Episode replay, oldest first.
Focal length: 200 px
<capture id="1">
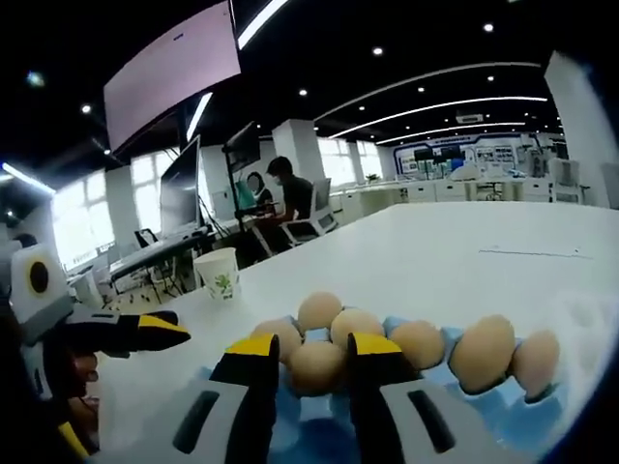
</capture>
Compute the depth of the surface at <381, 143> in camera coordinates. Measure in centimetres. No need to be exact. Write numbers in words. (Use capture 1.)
Five hundred fifty-five centimetres
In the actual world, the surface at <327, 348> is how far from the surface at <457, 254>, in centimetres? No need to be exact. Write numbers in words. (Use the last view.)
Thirty-one centimetres
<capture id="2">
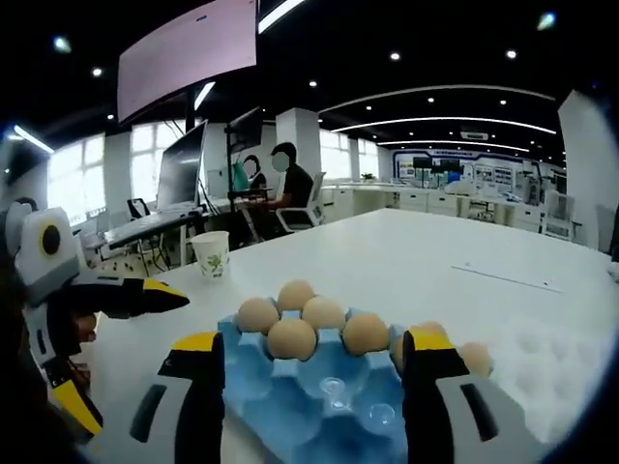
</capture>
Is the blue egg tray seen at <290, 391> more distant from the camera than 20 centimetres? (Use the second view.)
Nope
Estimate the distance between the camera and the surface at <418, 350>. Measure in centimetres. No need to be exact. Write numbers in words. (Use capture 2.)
Eight centimetres
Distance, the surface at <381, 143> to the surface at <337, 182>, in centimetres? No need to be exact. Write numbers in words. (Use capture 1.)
One hundred ninety-four centimetres
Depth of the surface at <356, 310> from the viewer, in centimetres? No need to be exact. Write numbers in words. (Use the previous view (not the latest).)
Fourteen centimetres
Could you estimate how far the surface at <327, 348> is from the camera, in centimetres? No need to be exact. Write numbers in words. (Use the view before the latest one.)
Eleven centimetres
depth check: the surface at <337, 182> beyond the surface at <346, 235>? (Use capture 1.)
Yep
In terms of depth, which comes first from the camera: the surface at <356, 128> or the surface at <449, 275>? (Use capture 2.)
The surface at <449, 275>
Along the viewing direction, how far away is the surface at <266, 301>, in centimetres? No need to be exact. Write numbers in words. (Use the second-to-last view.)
Thirty centimetres
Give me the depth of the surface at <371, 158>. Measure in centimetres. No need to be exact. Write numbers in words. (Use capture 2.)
Five hundred seventy-five centimetres
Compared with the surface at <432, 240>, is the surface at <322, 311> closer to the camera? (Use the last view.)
Yep
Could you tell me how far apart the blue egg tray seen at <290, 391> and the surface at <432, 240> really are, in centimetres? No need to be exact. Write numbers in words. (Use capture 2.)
Fifty-three centimetres
